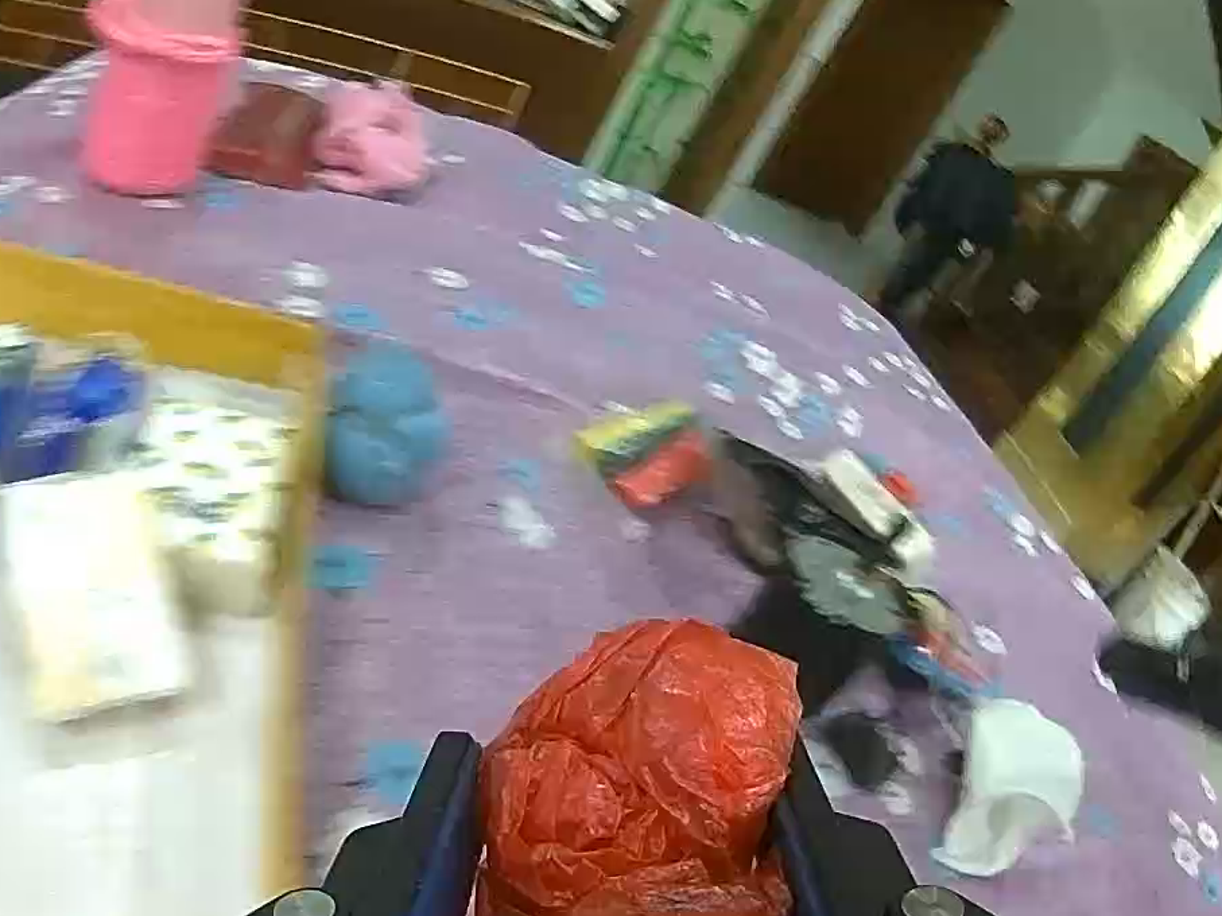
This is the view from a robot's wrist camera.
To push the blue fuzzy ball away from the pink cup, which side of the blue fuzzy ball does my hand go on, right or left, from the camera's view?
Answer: Left
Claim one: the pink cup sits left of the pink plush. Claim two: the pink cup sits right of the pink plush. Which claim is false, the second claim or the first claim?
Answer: The second claim
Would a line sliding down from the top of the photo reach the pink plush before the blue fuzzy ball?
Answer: Yes
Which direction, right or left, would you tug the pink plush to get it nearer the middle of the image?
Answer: Right
